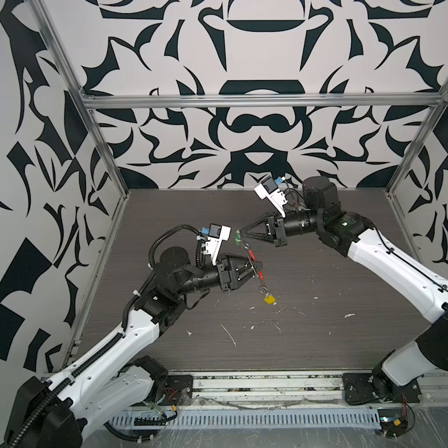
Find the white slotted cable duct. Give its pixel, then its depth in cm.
(360, 415), 71.8 cm
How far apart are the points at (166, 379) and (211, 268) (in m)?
0.300
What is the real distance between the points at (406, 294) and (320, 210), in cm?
21.2
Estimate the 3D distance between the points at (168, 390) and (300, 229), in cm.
53.8
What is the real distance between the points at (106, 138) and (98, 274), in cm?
51.3
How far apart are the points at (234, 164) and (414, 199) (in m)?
0.726
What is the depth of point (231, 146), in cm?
111.0
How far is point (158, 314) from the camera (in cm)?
54.7
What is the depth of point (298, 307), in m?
0.903
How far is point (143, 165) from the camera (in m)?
1.161
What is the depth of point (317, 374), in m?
0.785
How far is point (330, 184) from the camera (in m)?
0.559
